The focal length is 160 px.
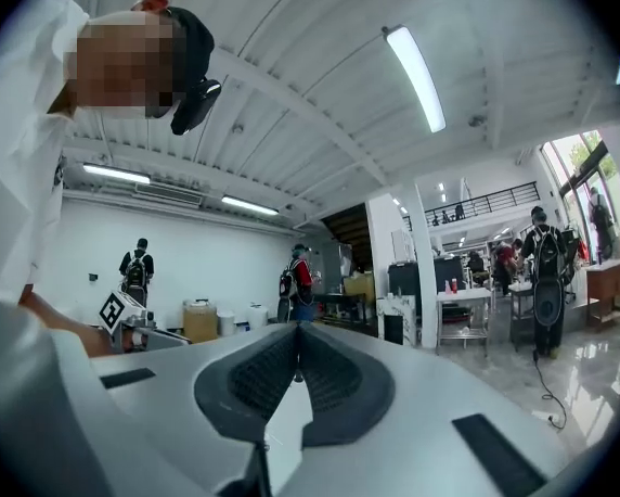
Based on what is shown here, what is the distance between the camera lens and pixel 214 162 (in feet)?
6.855

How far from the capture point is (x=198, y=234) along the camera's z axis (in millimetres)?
3300

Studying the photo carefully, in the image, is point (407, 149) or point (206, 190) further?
point (206, 190)

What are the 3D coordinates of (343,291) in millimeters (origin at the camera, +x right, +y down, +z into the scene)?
(662, 853, 3196)

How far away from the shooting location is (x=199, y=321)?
2.441 meters

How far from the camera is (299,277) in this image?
224.5cm

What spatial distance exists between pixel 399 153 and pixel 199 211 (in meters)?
3.901

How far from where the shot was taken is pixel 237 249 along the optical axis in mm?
3936

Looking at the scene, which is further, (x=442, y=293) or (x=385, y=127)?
(x=442, y=293)

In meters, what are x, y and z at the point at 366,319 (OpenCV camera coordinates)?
(1.089, 1.347, 2.921)

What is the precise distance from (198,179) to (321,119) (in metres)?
2.330

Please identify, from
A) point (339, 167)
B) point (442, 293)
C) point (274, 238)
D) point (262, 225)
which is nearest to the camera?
point (442, 293)

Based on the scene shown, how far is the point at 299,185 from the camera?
2999 millimetres

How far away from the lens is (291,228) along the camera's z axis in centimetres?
479.8

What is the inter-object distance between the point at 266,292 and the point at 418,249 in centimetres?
370.5

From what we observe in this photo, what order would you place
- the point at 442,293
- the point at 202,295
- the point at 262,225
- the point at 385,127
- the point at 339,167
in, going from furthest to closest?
1. the point at 262,225
2. the point at 202,295
3. the point at 339,167
4. the point at 442,293
5. the point at 385,127

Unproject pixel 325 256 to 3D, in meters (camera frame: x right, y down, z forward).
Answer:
(0.378, 0.196, 3.901)

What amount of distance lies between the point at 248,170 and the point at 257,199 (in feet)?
3.269

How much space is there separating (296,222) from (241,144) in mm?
2822

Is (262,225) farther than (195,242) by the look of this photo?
Yes

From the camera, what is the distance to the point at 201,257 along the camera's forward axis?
3269mm

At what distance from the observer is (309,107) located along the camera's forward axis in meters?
1.364

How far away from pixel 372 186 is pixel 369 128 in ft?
4.185
